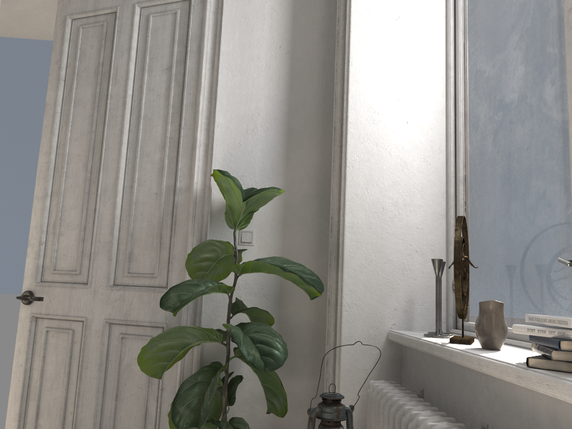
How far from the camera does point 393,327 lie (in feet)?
6.96

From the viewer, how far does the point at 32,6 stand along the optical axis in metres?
3.19

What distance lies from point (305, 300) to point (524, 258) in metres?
1.12

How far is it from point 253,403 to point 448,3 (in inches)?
83.4

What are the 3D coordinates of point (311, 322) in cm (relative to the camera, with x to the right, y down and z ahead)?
(13, 51, 246)

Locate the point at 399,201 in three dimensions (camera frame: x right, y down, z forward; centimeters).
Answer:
(51, -7, 220)

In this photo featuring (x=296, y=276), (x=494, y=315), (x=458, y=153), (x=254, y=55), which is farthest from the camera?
(x=254, y=55)

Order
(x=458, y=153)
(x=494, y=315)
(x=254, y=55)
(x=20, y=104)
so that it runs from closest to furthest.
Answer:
(x=494, y=315) → (x=458, y=153) → (x=254, y=55) → (x=20, y=104)

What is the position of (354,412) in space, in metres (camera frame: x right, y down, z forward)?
(0.28, 0.81, 2.06)

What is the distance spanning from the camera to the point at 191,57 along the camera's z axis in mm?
2650

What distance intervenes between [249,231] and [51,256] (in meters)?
1.17

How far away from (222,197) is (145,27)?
3.70ft

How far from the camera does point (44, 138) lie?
114 inches

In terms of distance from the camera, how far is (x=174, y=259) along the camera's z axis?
2.49 meters

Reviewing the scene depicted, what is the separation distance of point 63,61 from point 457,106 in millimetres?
2265

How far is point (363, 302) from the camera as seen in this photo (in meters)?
2.13

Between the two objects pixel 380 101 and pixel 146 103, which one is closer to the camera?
pixel 380 101

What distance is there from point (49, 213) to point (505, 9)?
8.18 feet

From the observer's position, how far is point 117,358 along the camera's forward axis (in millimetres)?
2524

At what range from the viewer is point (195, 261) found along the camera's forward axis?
7.62 ft

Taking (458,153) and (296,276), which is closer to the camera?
(296,276)

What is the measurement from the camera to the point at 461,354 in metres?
1.38

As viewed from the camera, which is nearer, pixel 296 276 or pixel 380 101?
pixel 296 276
